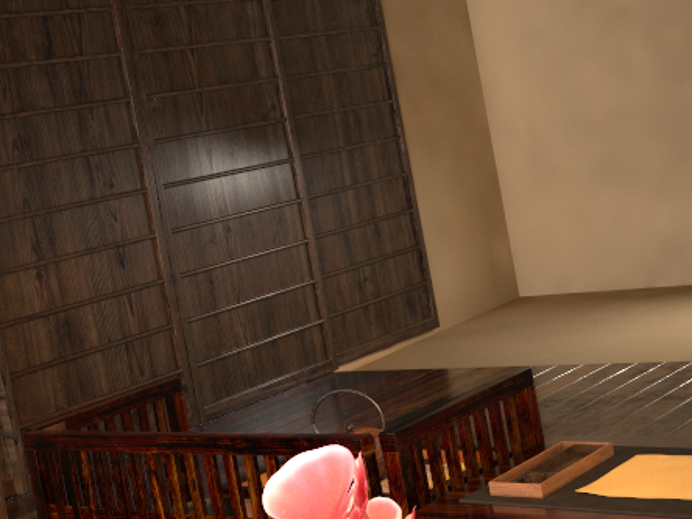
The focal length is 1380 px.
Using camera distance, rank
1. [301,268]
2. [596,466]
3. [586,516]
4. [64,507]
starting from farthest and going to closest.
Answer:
[301,268]
[64,507]
[596,466]
[586,516]

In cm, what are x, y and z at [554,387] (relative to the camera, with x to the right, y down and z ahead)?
(78, 48, 538)

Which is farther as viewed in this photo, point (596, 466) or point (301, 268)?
point (301, 268)

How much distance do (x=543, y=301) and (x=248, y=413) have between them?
2.39 m

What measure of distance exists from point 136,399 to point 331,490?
2999 millimetres

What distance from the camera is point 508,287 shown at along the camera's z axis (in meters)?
7.93

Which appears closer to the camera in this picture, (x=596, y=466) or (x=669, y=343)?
(x=596, y=466)

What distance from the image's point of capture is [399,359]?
6814 millimetres

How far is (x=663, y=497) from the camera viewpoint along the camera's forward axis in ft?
8.70

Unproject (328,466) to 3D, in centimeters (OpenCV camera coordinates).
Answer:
(-1, 13, 91)

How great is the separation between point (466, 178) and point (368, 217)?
3.13 ft

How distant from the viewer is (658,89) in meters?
7.27

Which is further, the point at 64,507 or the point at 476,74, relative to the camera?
the point at 476,74

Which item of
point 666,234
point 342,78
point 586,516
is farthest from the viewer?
point 666,234

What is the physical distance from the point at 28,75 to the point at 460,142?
3.05 metres

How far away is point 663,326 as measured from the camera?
6.45 metres

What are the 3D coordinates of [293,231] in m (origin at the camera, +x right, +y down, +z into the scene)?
(-0.24, -0.13, 6.42)

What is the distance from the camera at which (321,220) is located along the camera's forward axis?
21.8 ft

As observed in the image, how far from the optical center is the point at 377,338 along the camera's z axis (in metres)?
6.89

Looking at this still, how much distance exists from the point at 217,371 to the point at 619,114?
9.11 ft

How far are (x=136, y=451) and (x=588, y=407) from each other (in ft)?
7.13

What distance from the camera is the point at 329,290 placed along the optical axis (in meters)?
6.66

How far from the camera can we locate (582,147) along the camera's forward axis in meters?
7.59
